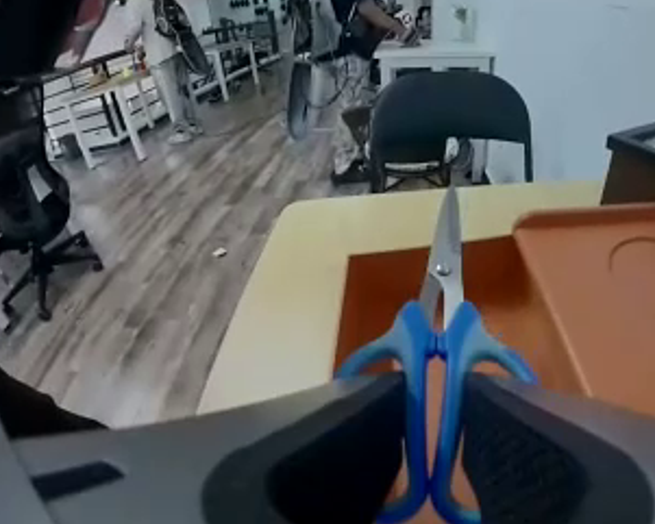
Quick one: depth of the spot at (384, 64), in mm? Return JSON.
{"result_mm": 1529}
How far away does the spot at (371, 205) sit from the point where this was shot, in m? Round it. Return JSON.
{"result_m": 0.42}
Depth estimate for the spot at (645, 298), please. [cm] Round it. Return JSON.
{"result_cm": 14}
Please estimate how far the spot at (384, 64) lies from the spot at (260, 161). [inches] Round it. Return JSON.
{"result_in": 52}
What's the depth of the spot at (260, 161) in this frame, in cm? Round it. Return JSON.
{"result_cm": 254}
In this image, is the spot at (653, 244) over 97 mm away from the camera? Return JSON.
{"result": true}
